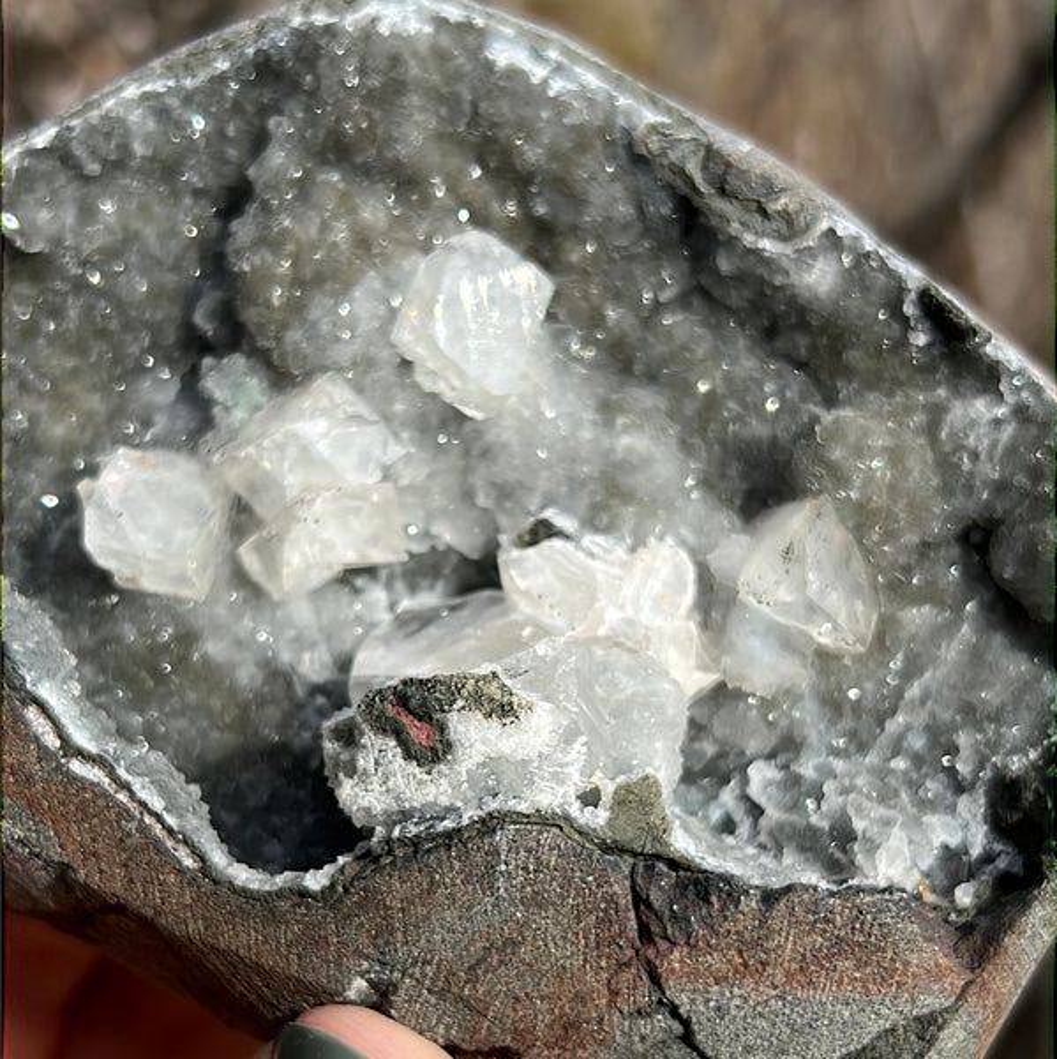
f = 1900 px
Does the clear calcite crystal located at <509, 738> sit beyond the 35 cm mark from the camera?
Answer:
no
Camera-to-pixel <306, 307> range?
Answer:
20.1 cm
What depth would a depth sensor at the camera report for pixel <720, 791>?
Answer:
20.4 cm
What's the 3D distance pixel <597, 579> to the clear calcite crystal located at <509, 738>?
Answer:
2.7 cm
